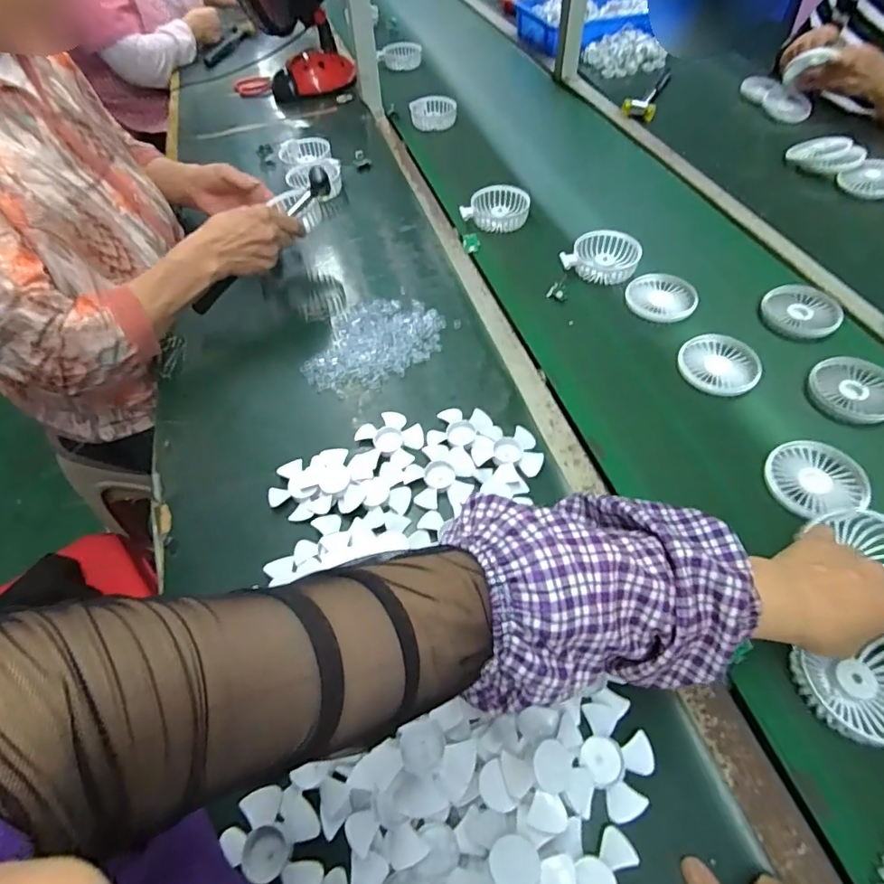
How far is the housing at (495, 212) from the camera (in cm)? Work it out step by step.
Edge pixels: (459, 208), (530, 208)
True size ≈ 11.0 cm
Size in the image = 530 - 459 = 71 px
Focal length ≈ 510 px
Depth = focal length · true size / size in the image = 510 · 11.0 / 71 = 79.0 cm
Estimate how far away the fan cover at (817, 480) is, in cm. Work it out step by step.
Edge pixels: (763, 479), (869, 479)
True size ≈ 10.3 cm
Size in the image = 869 - 763 = 106 px
Depth = focal length · true size / size in the image = 510 · 10.3 / 106 = 49.6 cm
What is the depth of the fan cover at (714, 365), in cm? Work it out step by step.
Edge pixels: (676, 365), (762, 365)
True size ≈ 9.9 cm
Size in the image = 762 - 676 = 86 px
Depth = focal length · true size / size in the image = 510 · 9.9 / 86 = 58.7 cm
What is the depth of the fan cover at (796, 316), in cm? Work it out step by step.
Edge pixels: (761, 299), (839, 327)
True size ≈ 10.5 cm
Size in the image = √((839 - 761)² + (327 - 299)²) = 83 px
Depth = focal length · true size / size in the image = 510 · 10.5 / 83 = 64.5 cm
